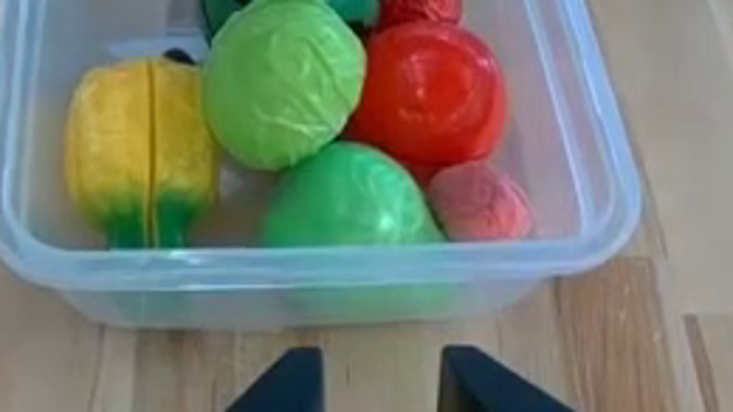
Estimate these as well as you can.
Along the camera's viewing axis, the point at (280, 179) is 287mm out.
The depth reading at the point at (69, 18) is 302mm.
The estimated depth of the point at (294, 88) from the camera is 254mm.
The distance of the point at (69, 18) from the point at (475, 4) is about 145mm.
